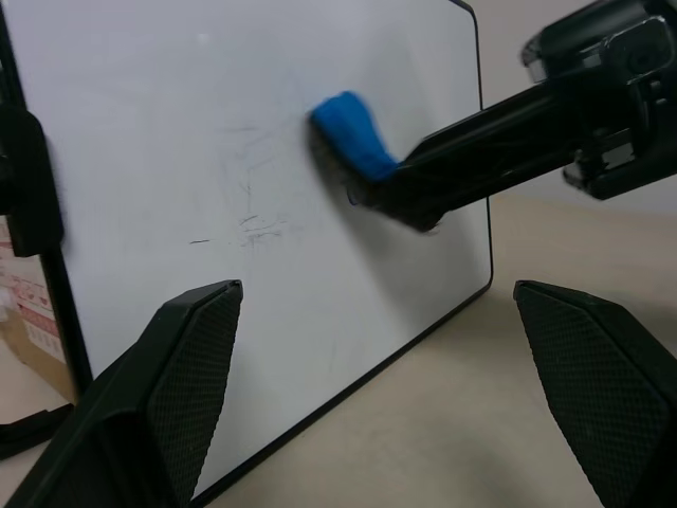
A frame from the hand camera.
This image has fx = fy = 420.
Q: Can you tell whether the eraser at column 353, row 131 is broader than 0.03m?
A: no
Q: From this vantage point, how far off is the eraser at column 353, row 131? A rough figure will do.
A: 0.16m
